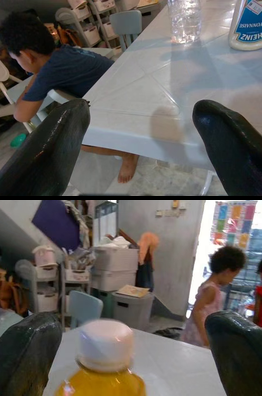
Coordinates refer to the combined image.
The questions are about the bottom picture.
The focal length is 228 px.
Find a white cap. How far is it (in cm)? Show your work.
Location: (106, 344)
Endpoints: (104, 319), (104, 372)
Size in pixels = 372 − 319 = 53 px
True size ≈ 2.6 cm
Depth = focal length × true size / size in pixels = 228 × 2.6 / 53 = 11.2 cm
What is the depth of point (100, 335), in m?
0.11
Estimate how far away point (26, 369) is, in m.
0.07
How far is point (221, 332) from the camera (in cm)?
8.6
